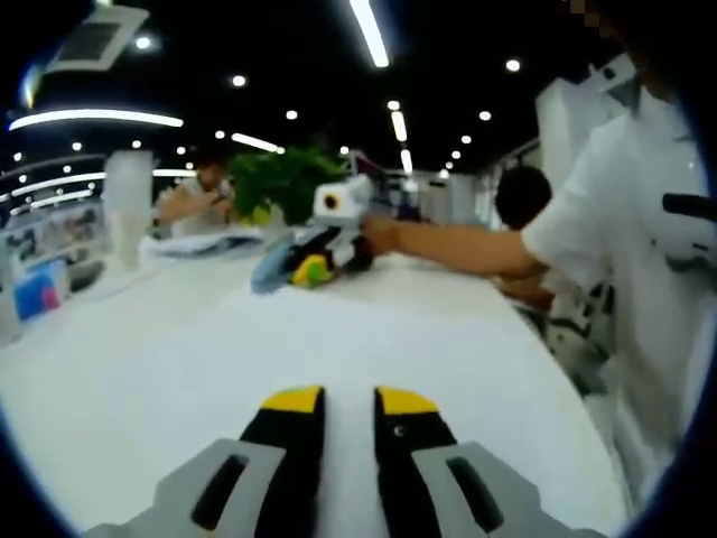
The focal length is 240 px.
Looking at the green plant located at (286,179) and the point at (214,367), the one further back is the green plant located at (286,179).
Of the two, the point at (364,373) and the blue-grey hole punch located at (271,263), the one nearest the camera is the point at (364,373).
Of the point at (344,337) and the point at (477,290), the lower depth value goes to the point at (344,337).
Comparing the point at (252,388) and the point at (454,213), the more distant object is the point at (454,213).
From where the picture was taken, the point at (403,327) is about 207 mm away.
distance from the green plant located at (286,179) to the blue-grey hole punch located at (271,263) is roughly 309 mm
